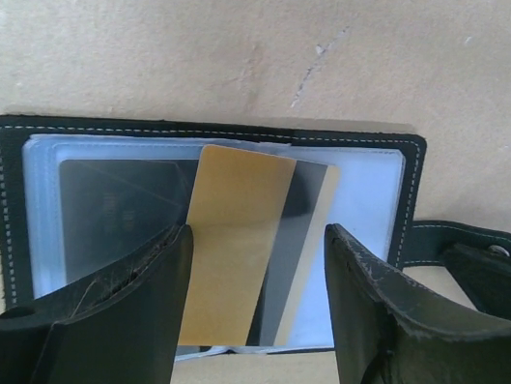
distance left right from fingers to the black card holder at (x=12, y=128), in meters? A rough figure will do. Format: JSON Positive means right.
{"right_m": -0.08}
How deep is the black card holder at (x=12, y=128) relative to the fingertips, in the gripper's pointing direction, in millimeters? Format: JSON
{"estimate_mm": 17}
